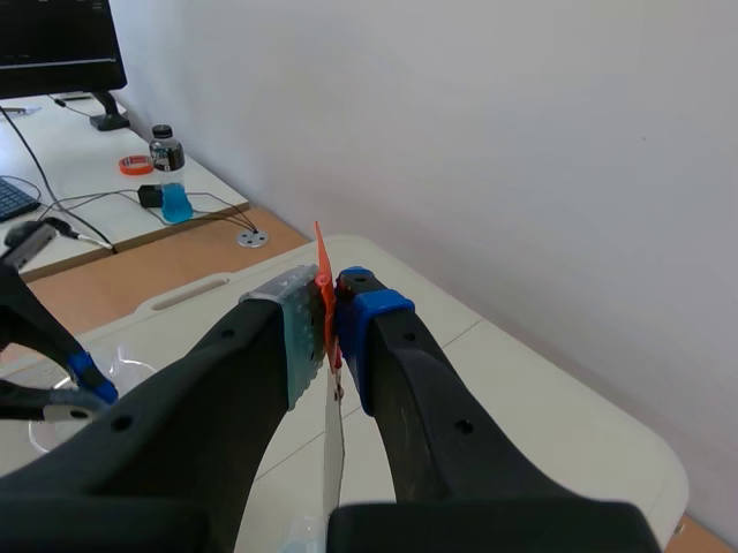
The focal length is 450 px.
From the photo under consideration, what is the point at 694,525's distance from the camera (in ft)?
2.001

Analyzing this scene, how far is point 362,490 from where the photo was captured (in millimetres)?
405

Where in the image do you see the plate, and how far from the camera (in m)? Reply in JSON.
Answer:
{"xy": [129, 376], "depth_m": 0.378}

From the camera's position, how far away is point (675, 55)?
45.8cm

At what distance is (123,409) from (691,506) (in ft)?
2.651

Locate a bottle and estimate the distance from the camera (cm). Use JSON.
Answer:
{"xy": [170, 190], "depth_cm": 104.7}

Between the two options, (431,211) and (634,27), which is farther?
(431,211)

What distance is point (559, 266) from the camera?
64.2 cm

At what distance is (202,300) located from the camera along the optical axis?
22.46 inches

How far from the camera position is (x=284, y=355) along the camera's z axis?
10.3 centimetres

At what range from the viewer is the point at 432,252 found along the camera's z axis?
81.2 cm

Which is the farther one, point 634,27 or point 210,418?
point 634,27

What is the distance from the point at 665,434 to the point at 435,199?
483 mm

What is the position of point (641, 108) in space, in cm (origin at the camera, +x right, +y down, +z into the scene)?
(29.6, -18.4, 49.7)

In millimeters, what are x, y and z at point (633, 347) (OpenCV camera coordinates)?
(350, 100, 606)

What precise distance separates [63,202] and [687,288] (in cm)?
127.2

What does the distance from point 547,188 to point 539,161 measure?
3.7 cm

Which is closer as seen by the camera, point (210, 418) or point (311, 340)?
point (210, 418)

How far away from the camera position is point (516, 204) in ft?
2.147
